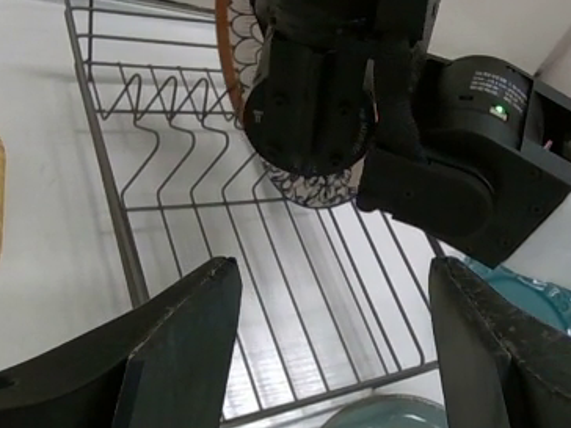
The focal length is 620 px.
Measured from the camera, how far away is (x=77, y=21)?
25.44 inches

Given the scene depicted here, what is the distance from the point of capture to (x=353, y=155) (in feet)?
0.839

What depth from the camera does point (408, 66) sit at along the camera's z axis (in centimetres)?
21.8

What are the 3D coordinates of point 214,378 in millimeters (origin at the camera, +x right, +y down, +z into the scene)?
(-14, 34, 128)

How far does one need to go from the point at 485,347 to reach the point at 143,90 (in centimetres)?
58.4

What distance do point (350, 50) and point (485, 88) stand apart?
0.062 m

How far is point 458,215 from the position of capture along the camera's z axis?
235 mm

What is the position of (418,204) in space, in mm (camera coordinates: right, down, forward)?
(53, -4, 240)

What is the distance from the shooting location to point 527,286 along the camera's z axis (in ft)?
2.203

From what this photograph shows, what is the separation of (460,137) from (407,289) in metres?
0.403

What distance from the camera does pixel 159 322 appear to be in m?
0.103

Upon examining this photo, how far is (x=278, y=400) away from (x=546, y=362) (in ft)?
1.435

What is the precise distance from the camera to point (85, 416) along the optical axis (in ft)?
0.232

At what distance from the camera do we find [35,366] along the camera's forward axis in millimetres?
87

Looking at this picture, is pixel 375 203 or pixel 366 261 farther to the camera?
pixel 366 261

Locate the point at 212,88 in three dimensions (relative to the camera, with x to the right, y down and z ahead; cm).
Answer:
(-7.6, -13.4, 66.6)

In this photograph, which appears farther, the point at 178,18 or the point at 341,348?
the point at 178,18

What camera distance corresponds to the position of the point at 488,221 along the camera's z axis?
0.767 feet

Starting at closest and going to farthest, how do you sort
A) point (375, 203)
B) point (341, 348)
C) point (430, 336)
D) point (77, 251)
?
point (375, 203), point (77, 251), point (341, 348), point (430, 336)

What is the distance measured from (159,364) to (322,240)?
51.2 centimetres

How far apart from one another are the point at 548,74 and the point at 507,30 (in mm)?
161

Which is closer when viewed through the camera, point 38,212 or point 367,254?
point 38,212

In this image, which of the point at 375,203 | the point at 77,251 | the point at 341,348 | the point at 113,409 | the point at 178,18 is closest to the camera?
the point at 113,409
